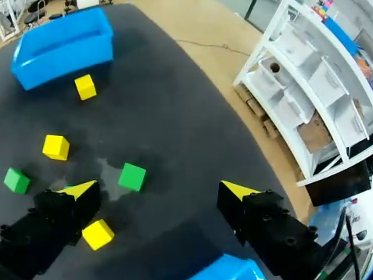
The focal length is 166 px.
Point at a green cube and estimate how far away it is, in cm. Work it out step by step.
Location: (132, 175)
Endpoints: (120, 173), (143, 182)
Size in the image = √((143 − 120)² + (182 − 173)²) = 25 px
Physical size ≈ 3.1 cm
Depth = focal length × physical size / size in the image = 166 × 3.1 / 25 = 20.6 cm
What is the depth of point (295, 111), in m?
0.94
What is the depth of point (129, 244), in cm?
18.1
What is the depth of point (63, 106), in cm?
26.5
